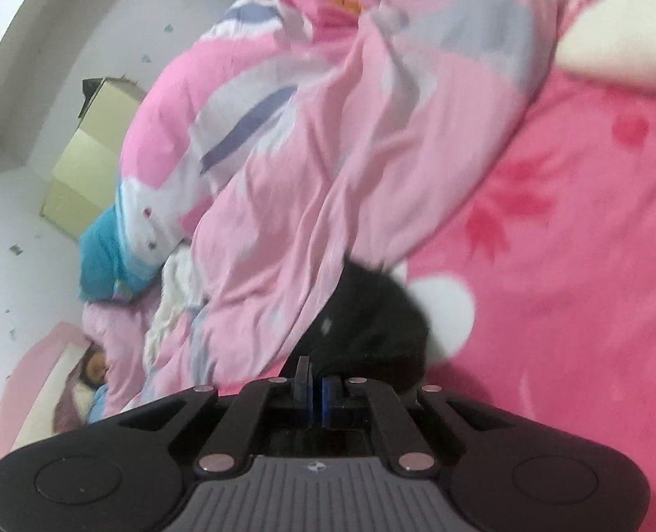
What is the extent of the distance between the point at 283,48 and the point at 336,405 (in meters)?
0.62

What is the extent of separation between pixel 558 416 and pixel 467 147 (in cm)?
27.3

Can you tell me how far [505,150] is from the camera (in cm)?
31.3

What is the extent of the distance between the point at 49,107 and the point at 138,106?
109.3cm

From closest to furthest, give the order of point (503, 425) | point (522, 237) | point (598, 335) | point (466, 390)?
point (503, 425) < point (598, 335) < point (466, 390) < point (522, 237)

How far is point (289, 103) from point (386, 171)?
0.664 ft

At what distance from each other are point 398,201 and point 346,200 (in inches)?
2.34

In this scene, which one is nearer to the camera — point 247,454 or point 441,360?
point 247,454

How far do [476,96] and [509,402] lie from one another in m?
0.31

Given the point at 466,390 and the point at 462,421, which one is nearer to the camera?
the point at 462,421

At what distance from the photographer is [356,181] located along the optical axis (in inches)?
14.84

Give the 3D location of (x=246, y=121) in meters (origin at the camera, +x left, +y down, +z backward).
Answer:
(0.144, -0.262, -0.566)

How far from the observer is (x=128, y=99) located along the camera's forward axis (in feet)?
5.33

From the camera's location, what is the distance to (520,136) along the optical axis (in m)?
0.30

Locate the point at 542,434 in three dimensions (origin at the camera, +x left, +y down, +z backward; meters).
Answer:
(-0.050, 0.038, -0.060)

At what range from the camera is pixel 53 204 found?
1.74 metres

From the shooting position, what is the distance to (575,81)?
0.26 metres

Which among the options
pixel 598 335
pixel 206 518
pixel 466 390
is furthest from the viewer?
pixel 466 390

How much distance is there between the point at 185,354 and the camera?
2.098 ft

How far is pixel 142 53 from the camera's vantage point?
1838 millimetres

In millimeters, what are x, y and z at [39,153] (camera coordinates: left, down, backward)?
(2323, -962, -1930)

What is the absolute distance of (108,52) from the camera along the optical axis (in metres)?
1.76

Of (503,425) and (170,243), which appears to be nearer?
(503,425)
